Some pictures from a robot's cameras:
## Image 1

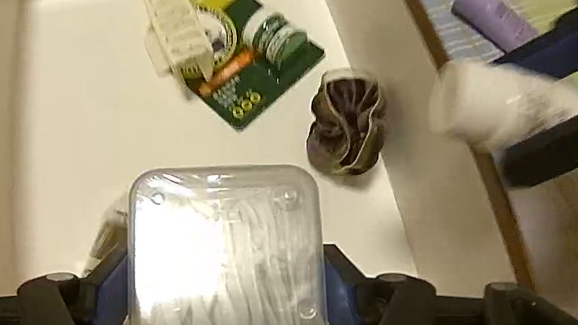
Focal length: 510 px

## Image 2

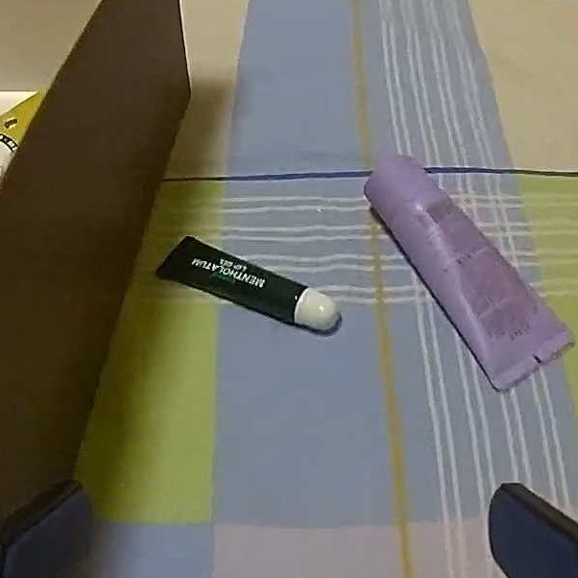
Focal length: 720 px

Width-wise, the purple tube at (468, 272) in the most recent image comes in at 0.03 metres.
